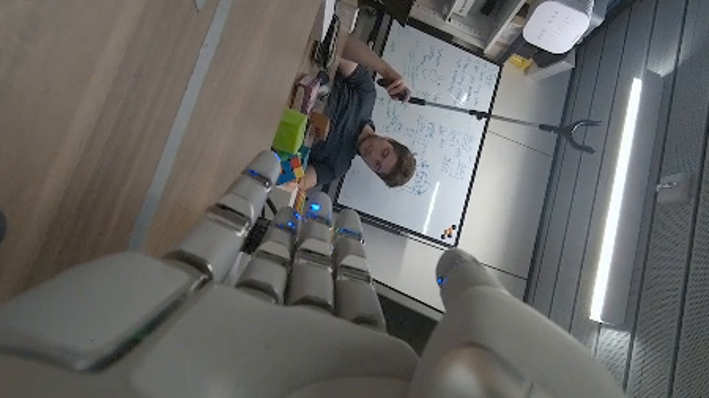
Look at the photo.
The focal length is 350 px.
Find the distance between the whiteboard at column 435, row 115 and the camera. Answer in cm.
217.2
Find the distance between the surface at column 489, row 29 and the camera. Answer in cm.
230.4
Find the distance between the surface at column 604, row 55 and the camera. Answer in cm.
223.2
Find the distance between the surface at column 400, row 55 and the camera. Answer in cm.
220.1
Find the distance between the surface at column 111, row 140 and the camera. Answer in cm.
19.1
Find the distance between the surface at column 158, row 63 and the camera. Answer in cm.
21.1
